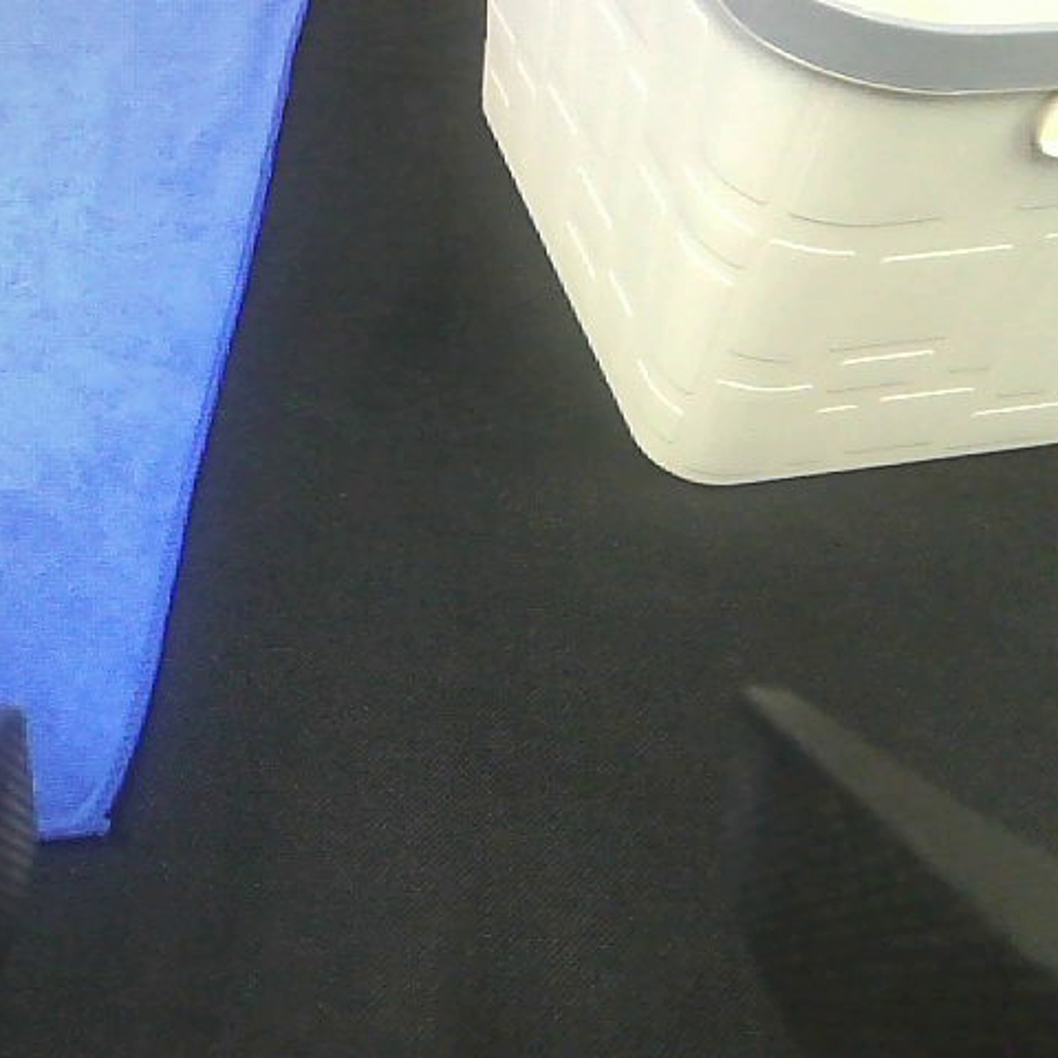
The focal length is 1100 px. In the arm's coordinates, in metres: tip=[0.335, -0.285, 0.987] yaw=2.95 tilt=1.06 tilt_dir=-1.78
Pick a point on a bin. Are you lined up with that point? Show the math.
Bin: pixel (763, 241)
Going straight down, the gripper lands: below the image
Offset right in the image ≈ 0.127 m
Offset up in the image ≈ 0.218 m
Image right, in the arm's axes = (cos(yaw), sin(yaw)) = (cos(2.95), sin(2.95)) = (-0.982, 0.190)
Image up, in the arm's axes = (-sin(yaw), cos(yaw)) = (-0.190, -0.982)
Move = offset right * image right + offset up * image up = 0.127 * (-0.982, 0.190) + 0.218 * (-0.190, -0.982) = (-0.166, -0.190) m
Target = tip + move = (0.335, -0.285) + (-0.166, -0.190) = (0.169, -0.475) m
Length of the move = sqrt((-0.166)^2 + (-0.190)^2) = 0.252 m
Lined up (within 0.02 m)? 0.252 >= 0.02, so no
